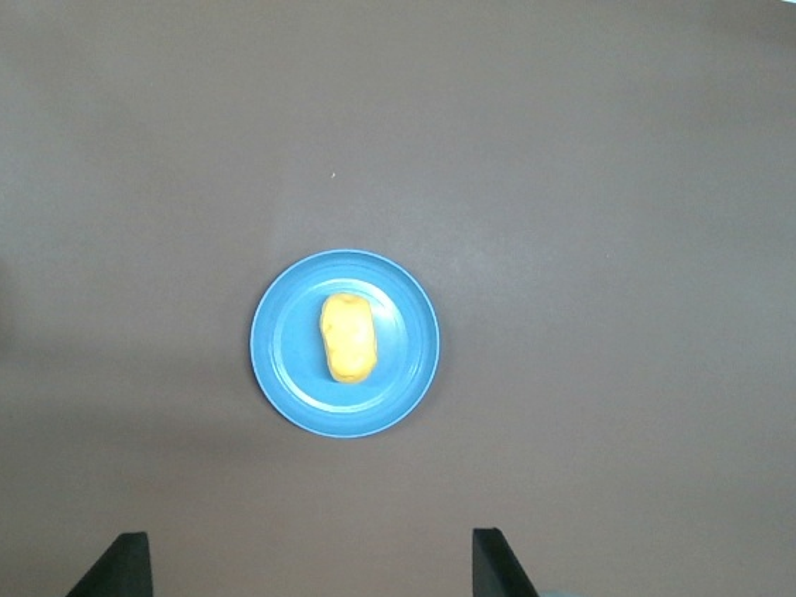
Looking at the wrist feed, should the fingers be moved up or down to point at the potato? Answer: Up.
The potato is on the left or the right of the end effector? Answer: Right.
